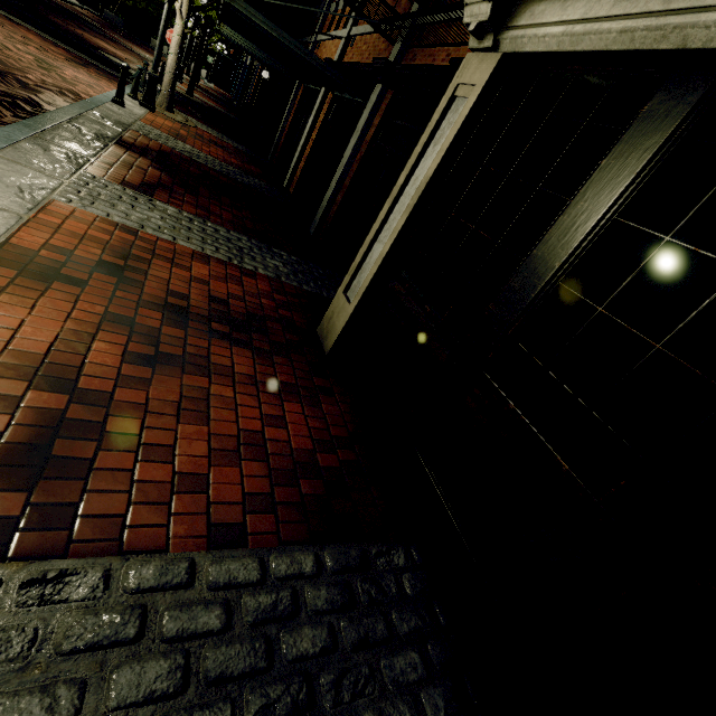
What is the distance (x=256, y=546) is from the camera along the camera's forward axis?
1971 mm

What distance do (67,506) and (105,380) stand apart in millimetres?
880

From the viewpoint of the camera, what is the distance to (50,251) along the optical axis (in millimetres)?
3096

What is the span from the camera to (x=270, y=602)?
69.6 inches

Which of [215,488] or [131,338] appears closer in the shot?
[215,488]

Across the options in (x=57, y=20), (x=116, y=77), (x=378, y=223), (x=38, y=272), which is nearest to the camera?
(x=38, y=272)

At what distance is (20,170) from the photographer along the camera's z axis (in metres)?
3.84

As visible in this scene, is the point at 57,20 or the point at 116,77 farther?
the point at 57,20

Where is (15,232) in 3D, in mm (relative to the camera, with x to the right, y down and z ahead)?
(-2926, -1074, 3055)

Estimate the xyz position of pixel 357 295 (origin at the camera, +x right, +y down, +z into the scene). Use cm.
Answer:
(-1, -65, 373)

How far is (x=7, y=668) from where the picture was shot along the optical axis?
3.97 ft

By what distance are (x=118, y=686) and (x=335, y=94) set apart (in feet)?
37.6

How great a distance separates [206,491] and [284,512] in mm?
485

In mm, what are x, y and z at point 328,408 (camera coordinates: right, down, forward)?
(-271, 465, 3273)

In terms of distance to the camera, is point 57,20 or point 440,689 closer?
point 440,689

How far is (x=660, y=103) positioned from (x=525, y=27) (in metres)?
1.27

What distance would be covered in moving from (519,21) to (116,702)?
14.2 ft

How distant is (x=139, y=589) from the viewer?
155 cm

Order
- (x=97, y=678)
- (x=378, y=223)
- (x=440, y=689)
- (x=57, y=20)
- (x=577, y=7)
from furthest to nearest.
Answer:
(x=57, y=20)
(x=378, y=223)
(x=577, y=7)
(x=440, y=689)
(x=97, y=678)

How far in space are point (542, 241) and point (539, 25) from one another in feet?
4.93

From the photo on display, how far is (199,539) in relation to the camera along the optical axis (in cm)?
185

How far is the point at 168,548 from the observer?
1.76m

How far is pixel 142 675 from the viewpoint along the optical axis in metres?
1.36
